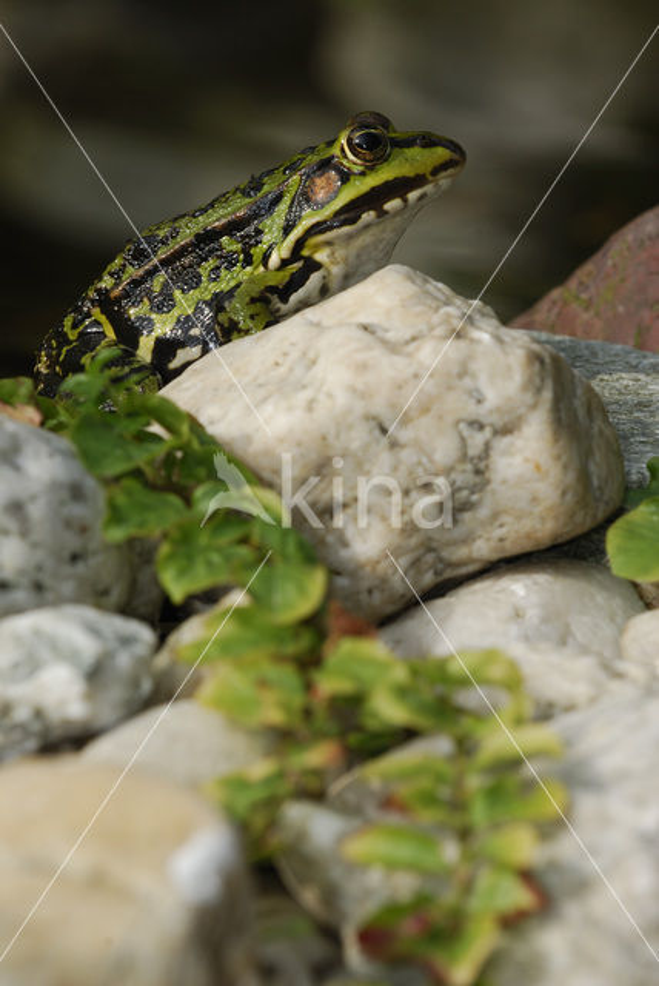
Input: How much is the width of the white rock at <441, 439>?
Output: Around 2.5 in across.
